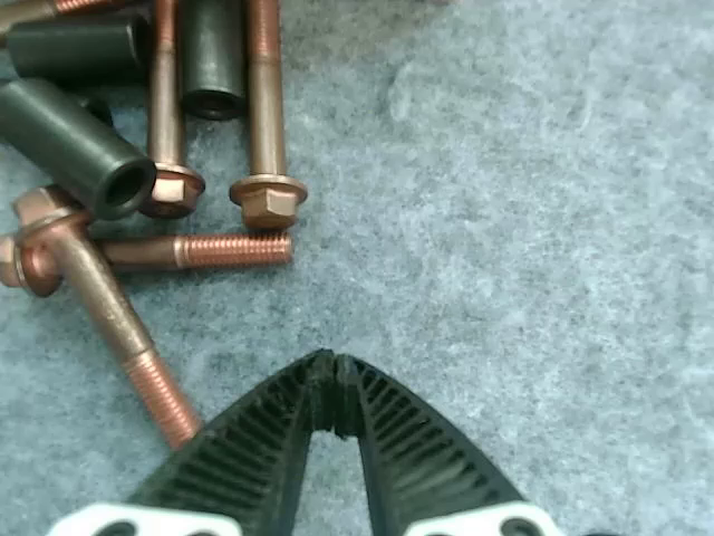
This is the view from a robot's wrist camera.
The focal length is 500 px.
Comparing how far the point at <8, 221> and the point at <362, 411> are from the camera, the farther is the point at <8, 221>.
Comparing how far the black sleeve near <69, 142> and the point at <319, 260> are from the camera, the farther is the point at <319, 260>.
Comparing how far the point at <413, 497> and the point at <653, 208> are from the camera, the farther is the point at <653, 208>.
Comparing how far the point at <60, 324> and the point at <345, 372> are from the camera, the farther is the point at <60, 324>.
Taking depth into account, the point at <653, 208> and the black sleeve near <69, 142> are 0.151 m apart.
